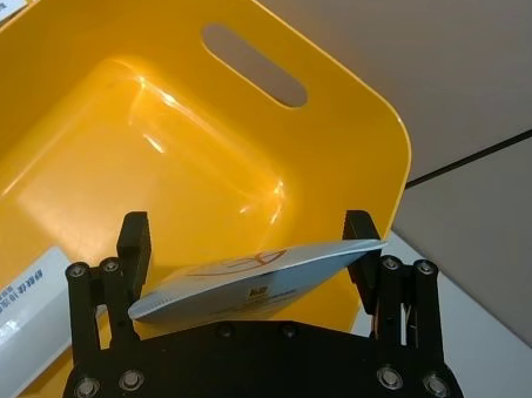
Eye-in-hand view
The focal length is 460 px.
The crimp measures 0.6 inches across.
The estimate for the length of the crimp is 2.8 inches.
